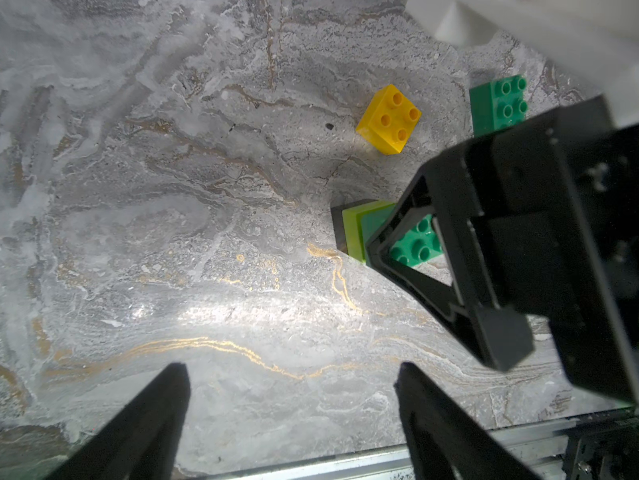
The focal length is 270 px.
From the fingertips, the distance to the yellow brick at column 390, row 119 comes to 16.2 cm.
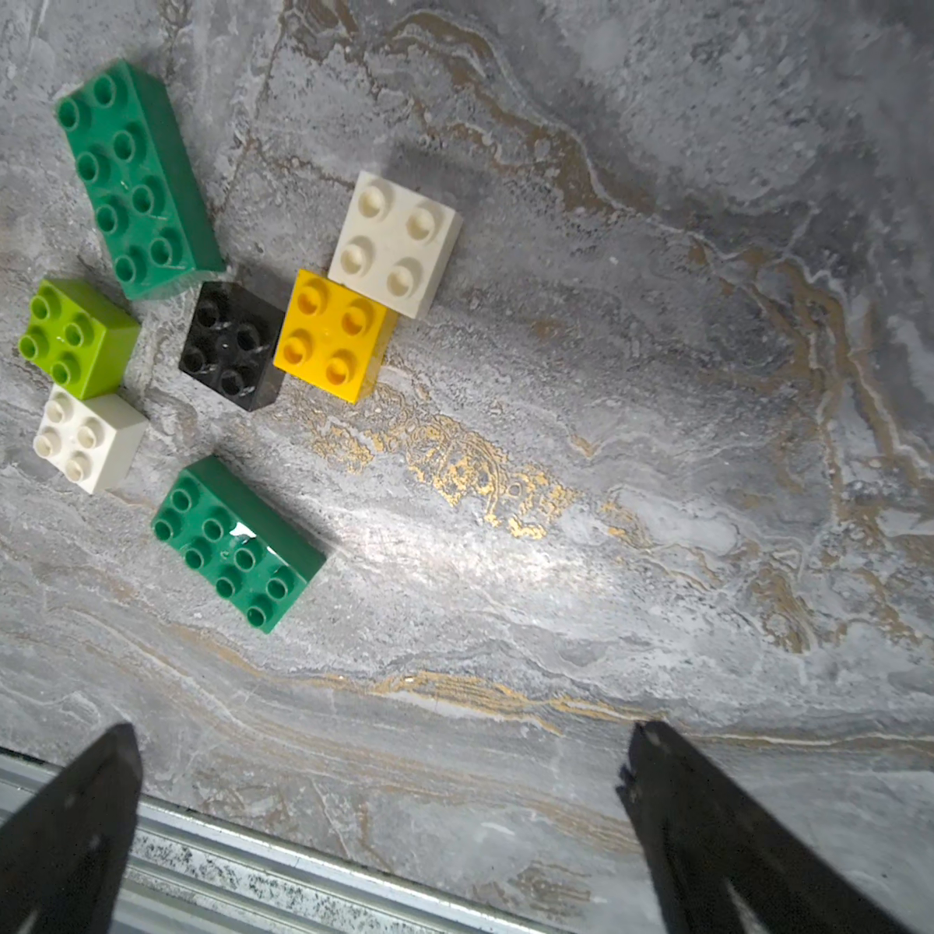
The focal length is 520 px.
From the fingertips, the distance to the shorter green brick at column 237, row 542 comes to 12.5 cm.
